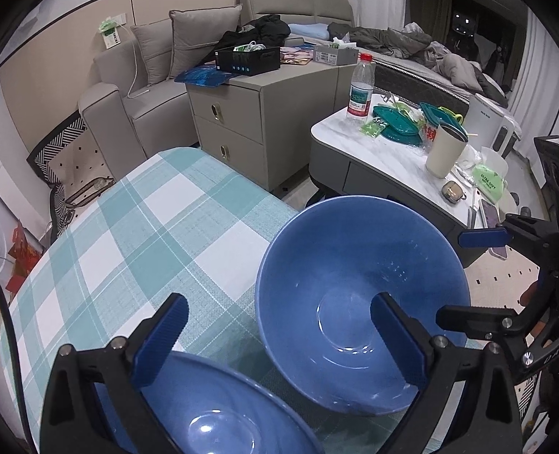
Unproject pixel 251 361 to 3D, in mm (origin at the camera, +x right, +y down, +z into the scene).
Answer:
(-26, 122, 175)

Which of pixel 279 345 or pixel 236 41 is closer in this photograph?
pixel 279 345

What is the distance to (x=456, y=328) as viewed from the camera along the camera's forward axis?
0.291 ft

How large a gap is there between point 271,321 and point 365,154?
0.477m

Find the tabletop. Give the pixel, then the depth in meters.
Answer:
(145,221), 0.270 meters

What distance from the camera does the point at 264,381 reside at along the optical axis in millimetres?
164

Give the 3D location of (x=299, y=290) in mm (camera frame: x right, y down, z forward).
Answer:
(16, 49, 169)

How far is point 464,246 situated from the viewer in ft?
0.513

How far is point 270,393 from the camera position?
8.9 centimetres

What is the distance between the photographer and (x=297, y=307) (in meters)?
0.161

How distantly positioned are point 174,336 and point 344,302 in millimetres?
147

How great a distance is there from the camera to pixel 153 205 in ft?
0.940

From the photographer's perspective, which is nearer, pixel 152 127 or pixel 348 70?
pixel 348 70

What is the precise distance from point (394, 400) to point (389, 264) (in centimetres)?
12.1

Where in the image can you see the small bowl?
[217, 413]

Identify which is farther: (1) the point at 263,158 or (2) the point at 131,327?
(1) the point at 263,158

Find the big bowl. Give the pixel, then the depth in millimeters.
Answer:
(359, 297), 189 millimeters

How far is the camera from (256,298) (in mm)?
128

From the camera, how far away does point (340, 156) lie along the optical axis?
0.506 m

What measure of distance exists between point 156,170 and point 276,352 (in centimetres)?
34.8
